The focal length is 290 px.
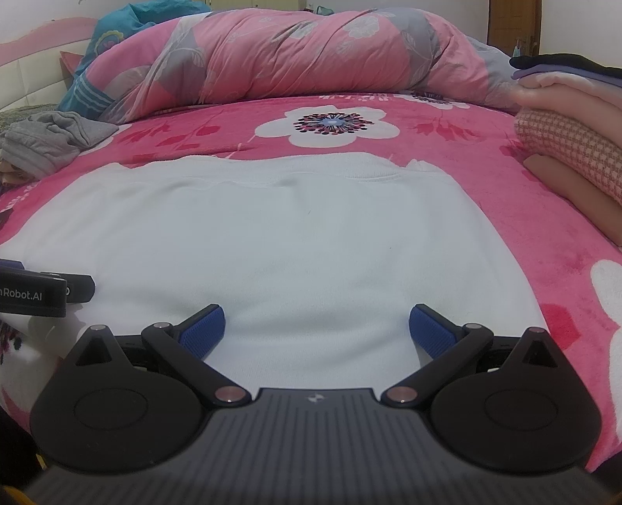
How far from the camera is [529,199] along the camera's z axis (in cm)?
29.1

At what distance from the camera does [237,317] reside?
14.9cm

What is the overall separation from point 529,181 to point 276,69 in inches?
22.89

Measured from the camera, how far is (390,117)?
51.6cm

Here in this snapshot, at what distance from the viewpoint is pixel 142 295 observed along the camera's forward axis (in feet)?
0.534

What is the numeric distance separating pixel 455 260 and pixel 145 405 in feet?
0.600

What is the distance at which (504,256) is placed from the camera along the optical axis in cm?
18.3

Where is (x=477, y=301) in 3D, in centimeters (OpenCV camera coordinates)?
(9.7, 2.9, 14.9)

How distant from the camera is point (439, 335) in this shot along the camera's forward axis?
10.1 centimetres

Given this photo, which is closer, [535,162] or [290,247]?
[290,247]

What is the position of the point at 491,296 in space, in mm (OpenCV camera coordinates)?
(108, 28, 151)

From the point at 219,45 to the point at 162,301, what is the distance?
65.8 cm

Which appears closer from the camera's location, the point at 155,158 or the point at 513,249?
the point at 513,249

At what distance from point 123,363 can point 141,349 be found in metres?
0.015

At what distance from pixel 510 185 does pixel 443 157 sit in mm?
108

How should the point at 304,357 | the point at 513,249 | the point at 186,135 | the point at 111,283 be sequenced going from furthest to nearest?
the point at 186,135, the point at 513,249, the point at 111,283, the point at 304,357

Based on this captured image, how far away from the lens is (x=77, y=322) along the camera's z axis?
136 mm

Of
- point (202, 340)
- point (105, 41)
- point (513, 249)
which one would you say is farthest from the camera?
point (105, 41)

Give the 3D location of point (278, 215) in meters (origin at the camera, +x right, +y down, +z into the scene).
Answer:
(-0.025, -0.029, 0.222)

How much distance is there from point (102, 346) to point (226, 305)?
8.5 centimetres

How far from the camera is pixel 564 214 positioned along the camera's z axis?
262 millimetres

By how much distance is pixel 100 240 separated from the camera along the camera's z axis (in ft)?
0.680

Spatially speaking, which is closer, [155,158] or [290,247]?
[290,247]
